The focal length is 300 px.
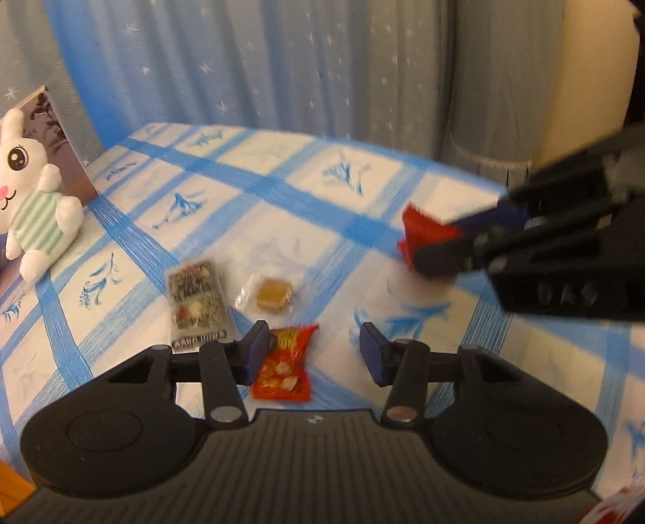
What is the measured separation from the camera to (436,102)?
958 millimetres

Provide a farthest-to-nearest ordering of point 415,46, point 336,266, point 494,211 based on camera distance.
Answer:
point 415,46
point 336,266
point 494,211

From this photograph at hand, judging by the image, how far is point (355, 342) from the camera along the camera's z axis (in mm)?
170

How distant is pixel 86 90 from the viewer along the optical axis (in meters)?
0.40

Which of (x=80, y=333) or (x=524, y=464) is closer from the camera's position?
(x=524, y=464)

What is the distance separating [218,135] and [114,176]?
17.5 cm

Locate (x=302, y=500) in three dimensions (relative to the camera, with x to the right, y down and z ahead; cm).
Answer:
(-0.2, 4.1, 3.8)

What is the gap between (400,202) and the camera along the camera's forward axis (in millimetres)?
244

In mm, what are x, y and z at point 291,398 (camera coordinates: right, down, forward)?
(-12, 77, 148)

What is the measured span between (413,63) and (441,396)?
1.06 m

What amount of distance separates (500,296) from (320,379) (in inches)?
4.25

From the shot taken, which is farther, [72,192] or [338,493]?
[72,192]

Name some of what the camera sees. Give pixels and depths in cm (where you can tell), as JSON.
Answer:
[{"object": "blue-checked tablecloth", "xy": [282, 208], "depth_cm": 25.6}, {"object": "small red snack packet", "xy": [284, 370], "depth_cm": 15.3}, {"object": "dark flat packet", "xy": [197, 305], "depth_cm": 17.7}, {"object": "larger red packet", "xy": [420, 229], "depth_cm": 15.0}, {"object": "clear-wrapped brown candy", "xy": [273, 299]}]

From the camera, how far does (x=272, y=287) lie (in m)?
0.19

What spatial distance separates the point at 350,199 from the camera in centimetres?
25.5

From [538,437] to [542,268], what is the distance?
4.8cm

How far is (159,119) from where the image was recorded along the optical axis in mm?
536

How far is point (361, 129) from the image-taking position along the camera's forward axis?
0.98m
